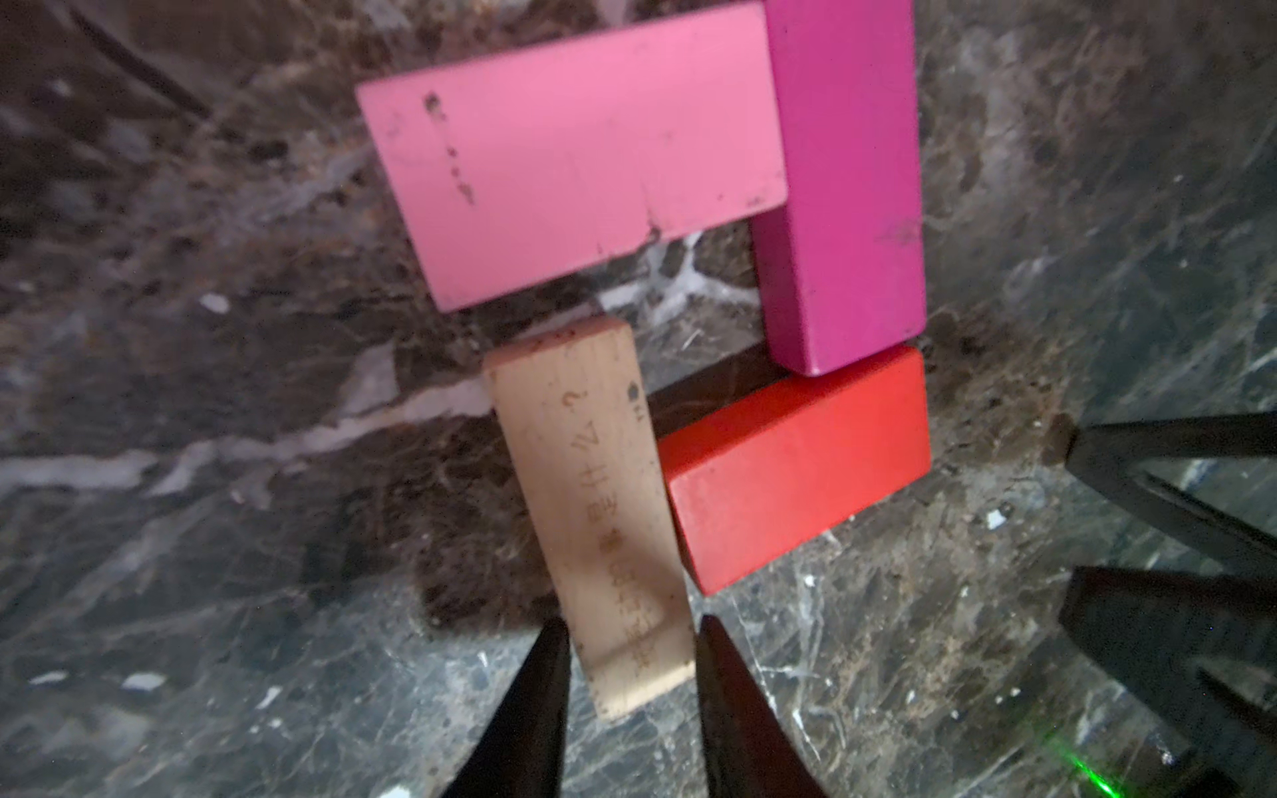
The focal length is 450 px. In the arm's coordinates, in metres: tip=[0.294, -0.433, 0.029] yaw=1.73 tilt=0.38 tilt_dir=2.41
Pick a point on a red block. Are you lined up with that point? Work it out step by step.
Red block: pixel (795, 469)
Going straight down, the gripper lands at: (627, 640)
Error right in the image ≈ 0.035 m
Error up in the image ≈ 0.034 m
Image right, in the arm's axes = (cos(yaw), sin(yaw)) = (cos(1.73), sin(1.73)) = (-0.159, 0.987)
Image up, in the arm's axes = (-sin(yaw), cos(yaw)) = (-0.987, -0.159)
Move = error right * image right + error up * image up = 0.035 * (-0.159, 0.987) + 0.034 * (-0.987, -0.159) = (-0.039, 0.029) m
Goal = tip + move = (0.294, -0.433) + (-0.039, 0.029) = (0.255, -0.404) m
Distance to move = sqrt((-0.039)^2 + 0.029^2) = 0.049 m
Lined up (within 0.02 m)? 0.049 >= 0.02, so no
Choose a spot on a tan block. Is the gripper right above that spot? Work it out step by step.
Tan block: pixel (588, 497)
Going straight down, the gripper lands at: (627, 640)
Error right in the image ≈ -0.009 m
Error up in the image ≈ 0.034 m
Image right, in the arm's axes = (cos(yaw), sin(yaw)) = (cos(1.73), sin(1.73)) = (-0.159, 0.987)
Image up, in the arm's axes = (-sin(yaw), cos(yaw)) = (-0.987, -0.159)
Move = error right * image right + error up * image up = -0.009 * (-0.159, 0.987) + 0.034 * (-0.987, -0.159) = (-0.032, -0.014) m
Goal = tip + move = (0.294, -0.433) + (-0.032, -0.014) = (0.262, -0.447) m
Distance to move = sqrt((-0.032)^2 + (-0.014)^2) = 0.035 m
Lined up (within 0.02 m)? 0.035 >= 0.02, so no
